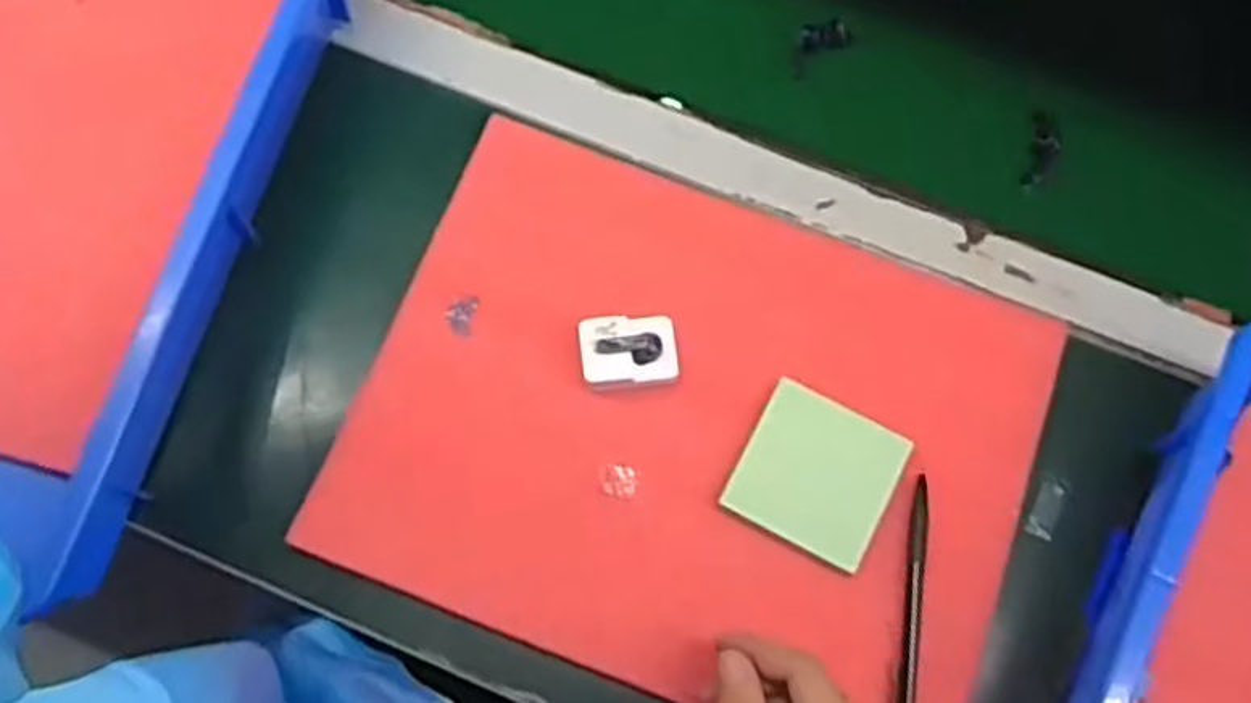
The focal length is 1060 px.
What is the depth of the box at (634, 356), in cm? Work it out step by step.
Edges: (579, 351), (678, 351)
Real size: about 5.3 cm
Apparent size = 678 - 579 = 99 px
Depth = focal length * real size / apparent size = 1060 * 5.3 / 99 = 56.7 cm
